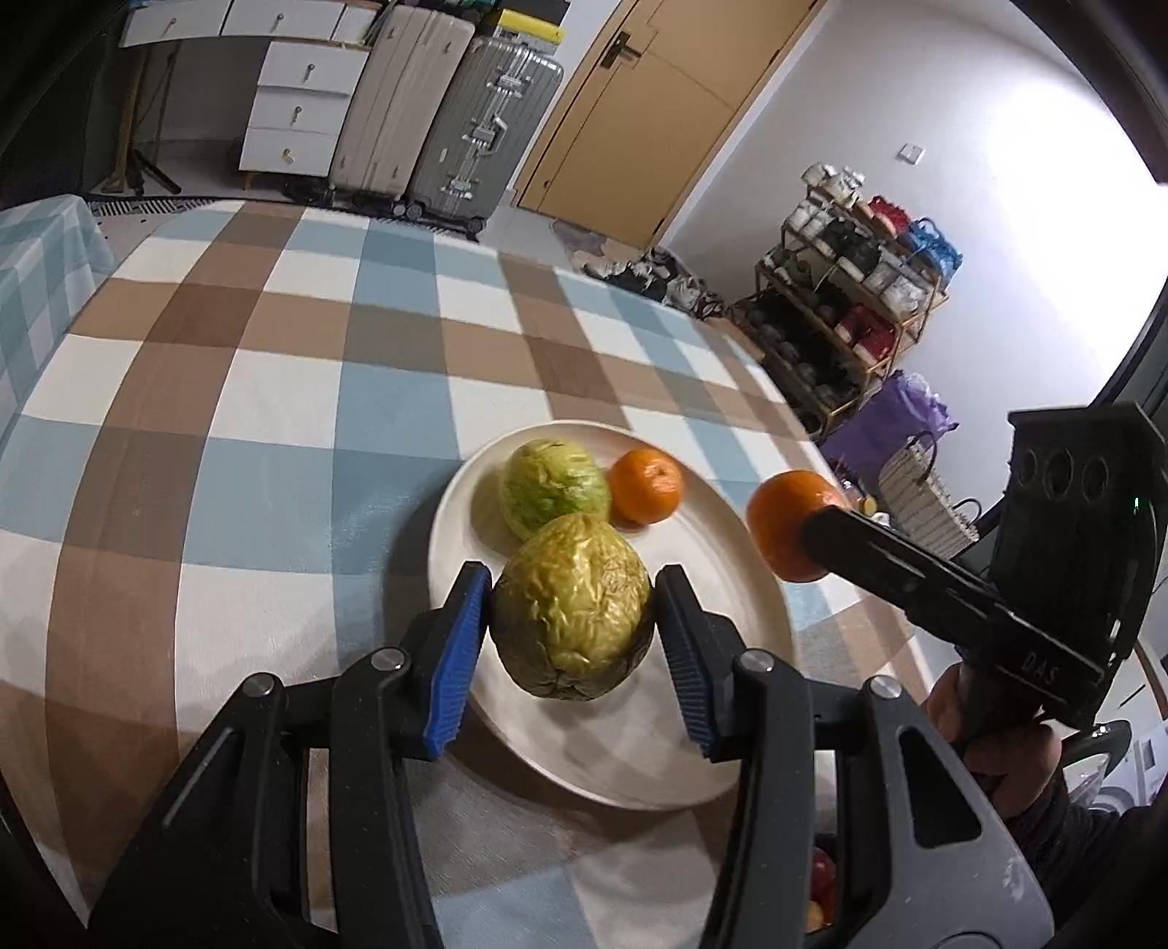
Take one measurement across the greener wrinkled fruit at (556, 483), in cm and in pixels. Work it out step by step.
Physical size ≈ 5.9 cm
Edge pixels: (497, 498), (603, 472)
Size in pixels = √((603 - 497)² + (498 - 472)²) = 109 px
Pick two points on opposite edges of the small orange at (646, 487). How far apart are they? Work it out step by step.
Physical size ≈ 5.3 cm
Edge pixels: (640, 448), (652, 524)
Size in pixels = √((652 - 640)² + (524 - 448)²) = 77 px
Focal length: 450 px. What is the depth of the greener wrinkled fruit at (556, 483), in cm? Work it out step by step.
Distance = focal length × physical size / size in pixels = 450 × 5.9 / 109 = 24.4 cm
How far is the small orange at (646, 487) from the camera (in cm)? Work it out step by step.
Distance = focal length × physical size / size in pixels = 450 × 5.3 / 77 = 31.0 cm
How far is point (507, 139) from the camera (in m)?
1.494
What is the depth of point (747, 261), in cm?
259.9
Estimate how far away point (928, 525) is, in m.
1.116
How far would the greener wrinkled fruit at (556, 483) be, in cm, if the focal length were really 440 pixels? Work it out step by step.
Distance = focal length × physical size / size in pixels = 440 × 5.9 / 109 = 23.8 cm
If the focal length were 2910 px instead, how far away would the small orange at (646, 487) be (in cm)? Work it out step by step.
Distance = focal length × physical size / size in pixels = 2910 × 5.3 / 77 = 200.3 cm
